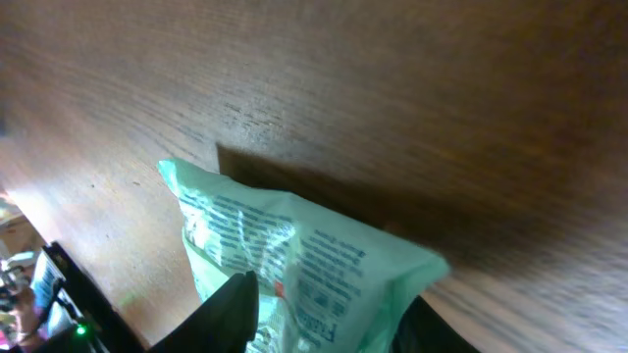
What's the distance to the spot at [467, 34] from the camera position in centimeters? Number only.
7.2
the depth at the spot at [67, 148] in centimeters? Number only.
30.0
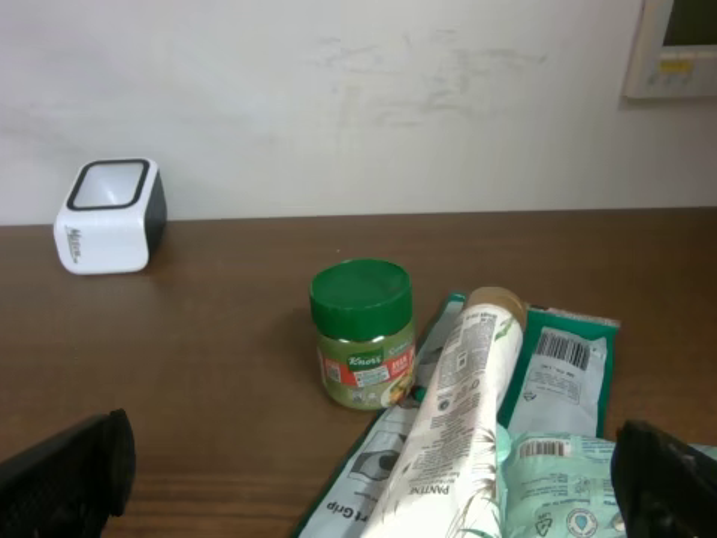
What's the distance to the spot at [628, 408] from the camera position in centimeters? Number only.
32.5
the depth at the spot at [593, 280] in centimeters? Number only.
46.7
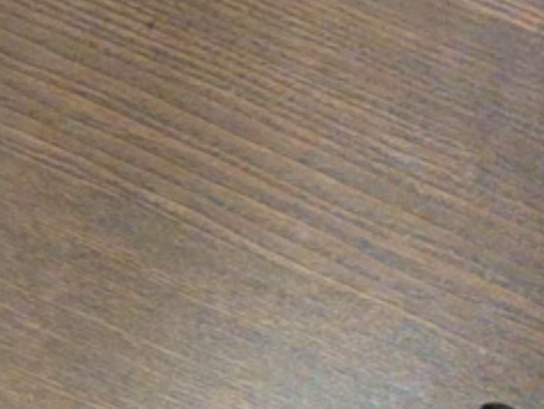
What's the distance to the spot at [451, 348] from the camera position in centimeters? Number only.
27.7
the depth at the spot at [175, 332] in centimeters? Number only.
26.3
